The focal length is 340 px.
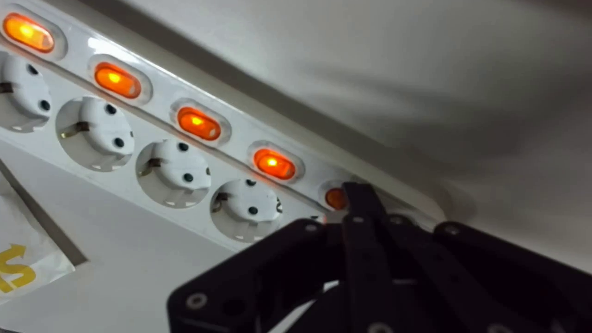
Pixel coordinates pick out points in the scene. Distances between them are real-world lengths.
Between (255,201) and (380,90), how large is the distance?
3.73 inches

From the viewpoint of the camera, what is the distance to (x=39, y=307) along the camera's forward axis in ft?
0.902

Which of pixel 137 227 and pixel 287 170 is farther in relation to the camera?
pixel 137 227

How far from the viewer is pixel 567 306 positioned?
8.9cm

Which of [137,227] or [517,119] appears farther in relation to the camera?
[137,227]

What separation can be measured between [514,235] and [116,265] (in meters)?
0.278

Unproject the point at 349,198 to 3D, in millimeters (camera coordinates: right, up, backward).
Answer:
(23, -14, -150)

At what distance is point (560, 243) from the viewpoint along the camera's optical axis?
21.9cm

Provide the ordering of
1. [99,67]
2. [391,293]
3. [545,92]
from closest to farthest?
[391,293]
[99,67]
[545,92]

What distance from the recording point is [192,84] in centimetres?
16.2

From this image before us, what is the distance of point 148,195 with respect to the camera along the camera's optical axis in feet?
0.619

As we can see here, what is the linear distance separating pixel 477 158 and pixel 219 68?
0.157 metres

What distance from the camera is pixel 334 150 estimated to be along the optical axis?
178 mm

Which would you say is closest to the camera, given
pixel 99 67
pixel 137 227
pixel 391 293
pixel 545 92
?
pixel 391 293

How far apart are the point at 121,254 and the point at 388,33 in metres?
0.232

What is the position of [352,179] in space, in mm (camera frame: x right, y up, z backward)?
(28, -6, -174)

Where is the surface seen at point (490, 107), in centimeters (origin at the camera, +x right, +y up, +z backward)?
(10.6, 3.3, -18.7)

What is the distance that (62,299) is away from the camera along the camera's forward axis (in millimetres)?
270

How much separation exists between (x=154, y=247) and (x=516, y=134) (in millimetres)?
245

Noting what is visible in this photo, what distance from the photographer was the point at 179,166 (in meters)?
0.192

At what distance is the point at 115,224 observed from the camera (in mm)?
238

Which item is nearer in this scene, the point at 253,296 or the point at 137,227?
the point at 253,296

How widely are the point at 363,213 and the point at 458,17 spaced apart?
0.377 feet
